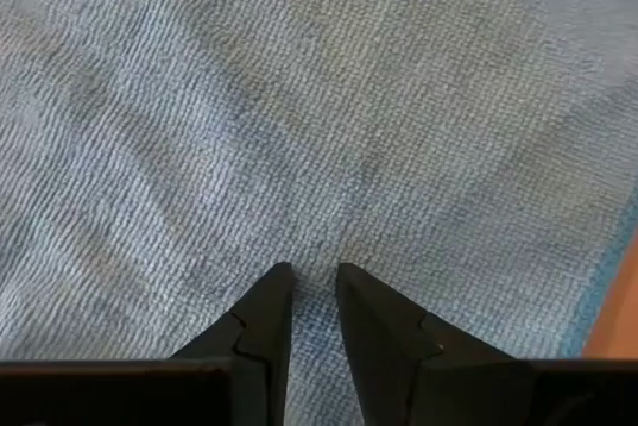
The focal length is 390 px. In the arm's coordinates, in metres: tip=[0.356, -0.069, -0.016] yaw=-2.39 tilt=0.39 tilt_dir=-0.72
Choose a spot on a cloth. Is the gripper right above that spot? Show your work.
Cloth: at (160, 144)
Where the gripper would land: (319, 282)
Error right in the image ≈ -0.044 m
Error up in the image ≈ 0.039 m
Image right, in the arm's axes = (cos(yaw), sin(yaw)) = (cos(-2.39), sin(-2.39)) = (-0.731, -0.683)
Image up, in the arm's axes = (-sin(yaw), cos(yaw)) = (0.683, -0.731)
Move = error right × image right + error up × image up = -0.044 × (-0.731, -0.683) + 0.039 × (0.683, -0.731) = (0.059, 0.002) m
Target = tip + move = (0.356, -0.069) + (0.059, 0.002) = (0.415, -0.067) m
Length of the move = √(0.059² + 0.002²) = 0.059 m
Lined up (within 0.02 m)? 0.059 ≥ 0.02, so no
